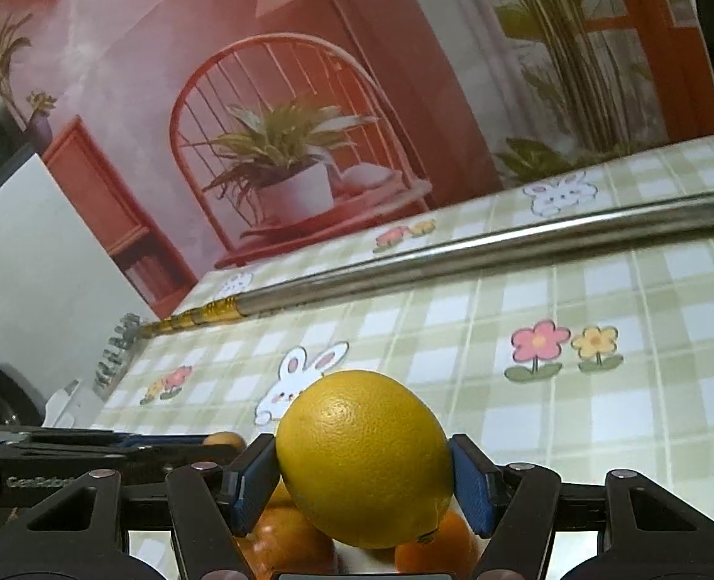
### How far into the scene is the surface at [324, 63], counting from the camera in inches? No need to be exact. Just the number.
26

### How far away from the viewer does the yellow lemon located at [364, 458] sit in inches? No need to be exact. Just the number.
4

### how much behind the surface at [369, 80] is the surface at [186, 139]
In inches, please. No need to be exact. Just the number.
5

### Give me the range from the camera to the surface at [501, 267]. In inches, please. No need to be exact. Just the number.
15

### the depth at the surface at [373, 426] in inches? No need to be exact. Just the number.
5

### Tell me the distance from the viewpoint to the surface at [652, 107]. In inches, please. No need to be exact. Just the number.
22

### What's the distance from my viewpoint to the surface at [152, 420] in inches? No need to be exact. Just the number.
18

